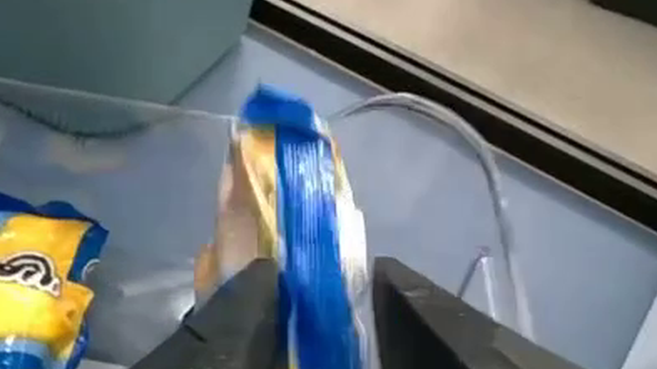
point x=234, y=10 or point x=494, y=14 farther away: Point x=494, y=14
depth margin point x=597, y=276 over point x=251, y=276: 187 millimetres
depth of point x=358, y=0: 1976 millimetres
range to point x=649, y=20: 2171 millimetres
